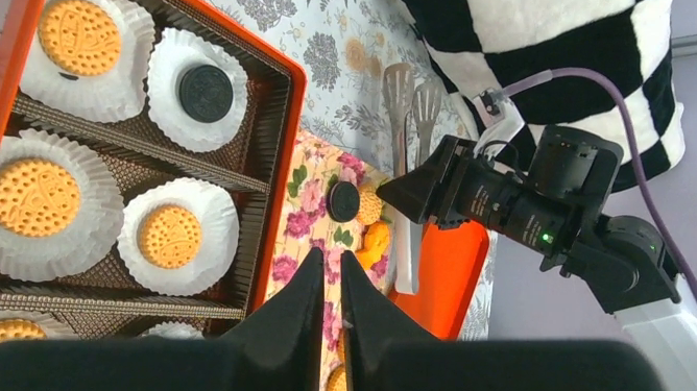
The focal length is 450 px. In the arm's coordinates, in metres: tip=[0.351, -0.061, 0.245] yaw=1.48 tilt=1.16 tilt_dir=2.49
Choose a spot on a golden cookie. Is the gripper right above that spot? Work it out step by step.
Golden cookie: at (34, 190)
Where the gripper would land: (70, 231)
Error right in the picture ≈ -0.023 m
Error up in the picture ≈ 0.026 m
Picture right, in the arm's axes = (cos(yaw), sin(yaw)) = (cos(1.48), sin(1.48)) = (0.091, 0.996)
Picture up, in the arm's axes = (-sin(yaw), cos(yaw)) = (-0.996, 0.091)
Move = error right · picture right + error up · picture up = -0.023 · (0.091, 0.996) + 0.026 · (-0.996, 0.091) = (-0.028, -0.021) m
Target = tip + move = (0.351, -0.061) + (-0.028, -0.021) = (0.323, -0.082) m
Length of the move = √((-0.028)² + (-0.021)²) = 0.035 m
Lined up (within 0.02 m)? 0.035 ≥ 0.02, so no
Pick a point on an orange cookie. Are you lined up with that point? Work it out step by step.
Orange cookie: at (170, 239)
Where the gripper would land: (70, 231)
Error right in the picture ≈ 0.066 m
Error up in the picture ≈ -0.008 m
Picture right, in the arm's axes = (cos(yaw), sin(yaw)) = (cos(1.48), sin(1.48)) = (0.091, 0.996)
Picture up, in the arm's axes = (-sin(yaw), cos(yaw)) = (-0.996, 0.091)
Move = error right · picture right + error up · picture up = 0.066 · (0.091, 0.996) + (-0.008) · (-0.996, 0.091) = (0.014, 0.065) m
Target = tip + move = (0.351, -0.061) + (0.014, 0.065) = (0.365, 0.004) m
Length of the move = √(0.014² + 0.065²) = 0.066 m
Lined up (within 0.02 m)? 0.066 ≥ 0.02, so no
